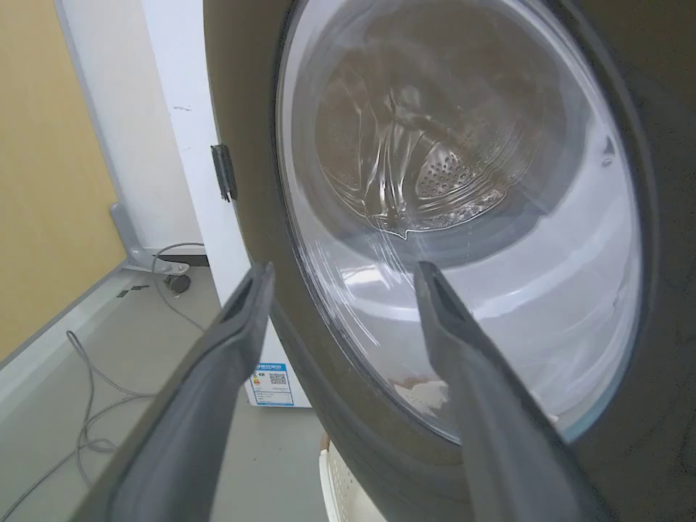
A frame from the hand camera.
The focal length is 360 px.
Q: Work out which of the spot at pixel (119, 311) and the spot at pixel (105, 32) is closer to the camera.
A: spot at pixel (105, 32)
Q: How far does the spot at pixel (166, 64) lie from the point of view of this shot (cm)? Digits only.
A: 36.0
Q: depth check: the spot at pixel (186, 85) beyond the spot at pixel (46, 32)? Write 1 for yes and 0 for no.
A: 0
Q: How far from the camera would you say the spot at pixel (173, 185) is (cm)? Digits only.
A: 99.7
